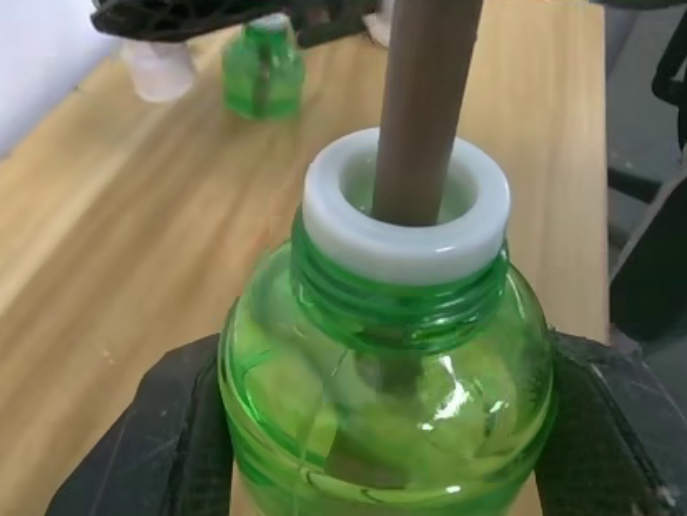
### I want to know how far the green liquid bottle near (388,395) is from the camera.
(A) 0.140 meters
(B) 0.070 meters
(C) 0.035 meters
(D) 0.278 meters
(B) 0.070 meters

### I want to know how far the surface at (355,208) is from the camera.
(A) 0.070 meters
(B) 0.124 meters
(A) 0.070 meters

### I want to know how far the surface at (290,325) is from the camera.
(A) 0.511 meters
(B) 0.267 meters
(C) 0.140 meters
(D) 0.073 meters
(D) 0.073 meters

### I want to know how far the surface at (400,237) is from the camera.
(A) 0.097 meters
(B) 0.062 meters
(B) 0.062 meters

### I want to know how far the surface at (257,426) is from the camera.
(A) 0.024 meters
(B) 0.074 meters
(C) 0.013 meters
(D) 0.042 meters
(B) 0.074 meters

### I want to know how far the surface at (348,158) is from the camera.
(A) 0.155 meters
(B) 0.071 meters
(B) 0.071 meters

